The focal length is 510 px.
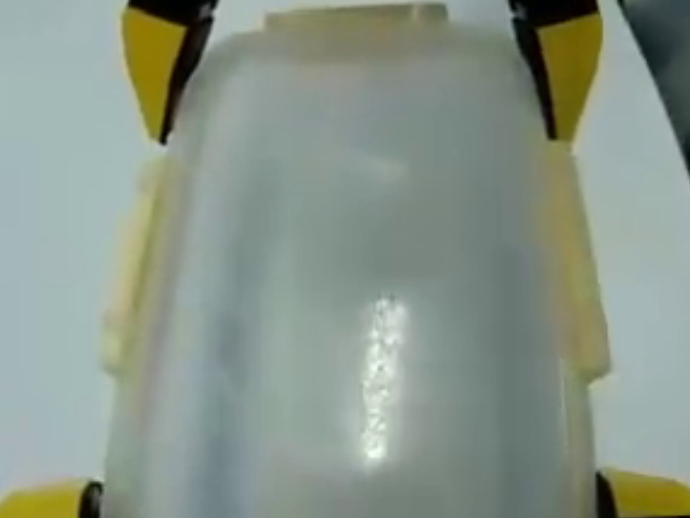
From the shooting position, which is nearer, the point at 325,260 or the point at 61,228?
the point at 325,260

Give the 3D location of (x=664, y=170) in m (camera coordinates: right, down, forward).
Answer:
(0.148, -0.040, 0.202)

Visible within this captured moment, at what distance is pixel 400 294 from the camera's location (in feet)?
0.538

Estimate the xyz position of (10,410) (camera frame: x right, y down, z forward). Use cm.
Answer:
(-14.5, 6.7, 18.3)

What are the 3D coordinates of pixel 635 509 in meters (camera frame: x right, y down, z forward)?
(0.060, 0.052, 0.085)

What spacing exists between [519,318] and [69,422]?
0.174 m

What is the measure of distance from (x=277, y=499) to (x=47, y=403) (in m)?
0.117

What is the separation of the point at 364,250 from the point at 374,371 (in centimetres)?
4.1

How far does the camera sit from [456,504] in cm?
12.9

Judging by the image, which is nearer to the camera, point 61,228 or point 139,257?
point 139,257

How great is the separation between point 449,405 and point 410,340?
2.4 centimetres

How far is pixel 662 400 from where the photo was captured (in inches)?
6.29

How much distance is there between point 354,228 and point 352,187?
0.051 ft

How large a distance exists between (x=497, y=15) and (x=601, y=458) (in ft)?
0.752

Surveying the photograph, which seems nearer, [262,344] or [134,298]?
[134,298]

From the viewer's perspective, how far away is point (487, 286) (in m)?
0.157

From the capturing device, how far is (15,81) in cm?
28.3

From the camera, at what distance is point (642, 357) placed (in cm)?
16.8

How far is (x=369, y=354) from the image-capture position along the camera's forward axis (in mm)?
156

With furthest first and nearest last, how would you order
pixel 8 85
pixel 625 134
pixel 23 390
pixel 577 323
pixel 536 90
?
pixel 8 85
pixel 625 134
pixel 23 390
pixel 536 90
pixel 577 323

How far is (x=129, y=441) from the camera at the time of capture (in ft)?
0.416

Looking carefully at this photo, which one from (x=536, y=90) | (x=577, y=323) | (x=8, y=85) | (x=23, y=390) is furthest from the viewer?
(x=8, y=85)

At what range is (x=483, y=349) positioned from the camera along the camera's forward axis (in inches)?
5.89
